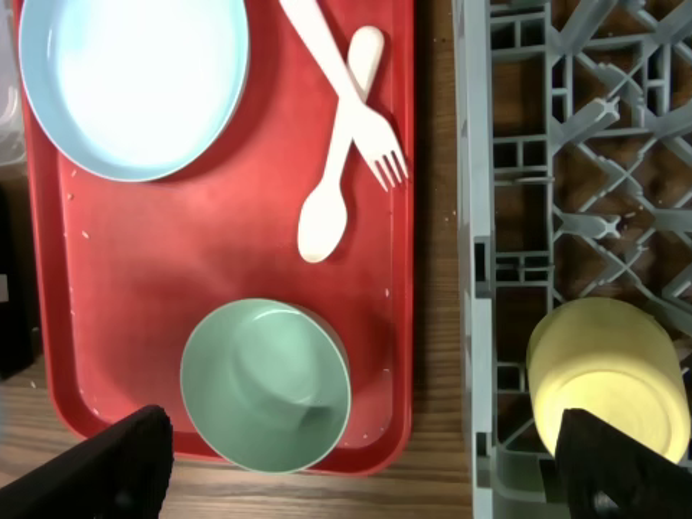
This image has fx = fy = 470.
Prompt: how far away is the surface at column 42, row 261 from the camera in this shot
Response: 37.5 centimetres

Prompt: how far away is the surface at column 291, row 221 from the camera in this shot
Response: 33.7 centimetres

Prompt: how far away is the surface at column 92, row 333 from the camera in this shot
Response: 39.1 centimetres

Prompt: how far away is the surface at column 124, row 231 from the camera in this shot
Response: 37.2 centimetres

